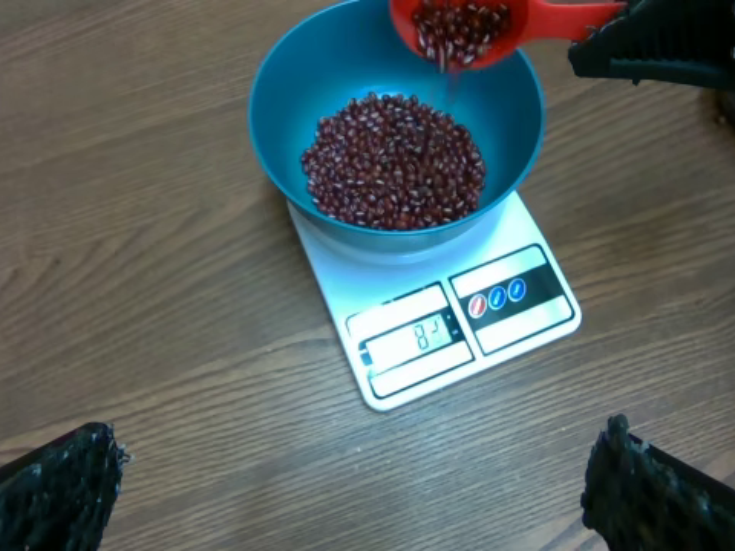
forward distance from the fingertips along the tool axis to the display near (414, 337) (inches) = 7.8
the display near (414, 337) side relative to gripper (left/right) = right
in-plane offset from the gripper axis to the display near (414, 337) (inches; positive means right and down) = [1.3, 4.0]
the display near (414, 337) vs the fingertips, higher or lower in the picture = higher
